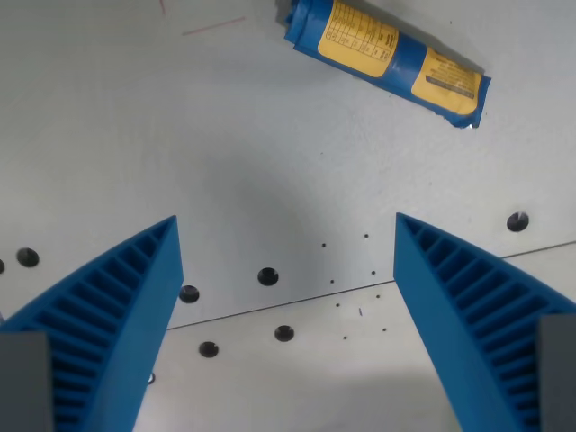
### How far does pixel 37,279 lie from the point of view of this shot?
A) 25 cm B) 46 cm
B

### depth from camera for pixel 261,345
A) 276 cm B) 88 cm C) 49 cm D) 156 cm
C

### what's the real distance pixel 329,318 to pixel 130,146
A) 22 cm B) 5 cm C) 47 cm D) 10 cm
A

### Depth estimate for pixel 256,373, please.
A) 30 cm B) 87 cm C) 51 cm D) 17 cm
C

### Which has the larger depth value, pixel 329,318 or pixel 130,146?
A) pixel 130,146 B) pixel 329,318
B

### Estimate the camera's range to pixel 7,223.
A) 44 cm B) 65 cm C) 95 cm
A

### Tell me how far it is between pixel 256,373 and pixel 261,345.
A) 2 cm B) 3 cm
B

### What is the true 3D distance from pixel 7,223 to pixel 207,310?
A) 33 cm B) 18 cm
B

